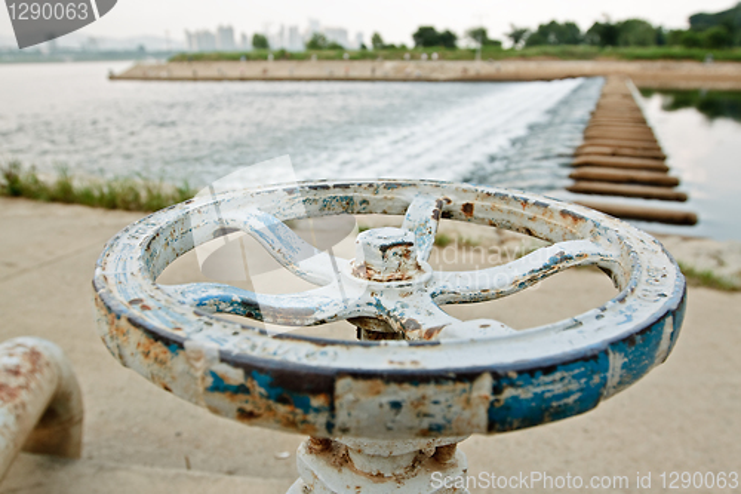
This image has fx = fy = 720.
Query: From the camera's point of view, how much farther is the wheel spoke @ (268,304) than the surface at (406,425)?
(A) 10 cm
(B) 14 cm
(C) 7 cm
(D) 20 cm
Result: B
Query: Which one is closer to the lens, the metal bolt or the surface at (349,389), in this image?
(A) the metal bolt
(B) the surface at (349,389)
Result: B
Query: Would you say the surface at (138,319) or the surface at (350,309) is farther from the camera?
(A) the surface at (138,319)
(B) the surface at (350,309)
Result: B
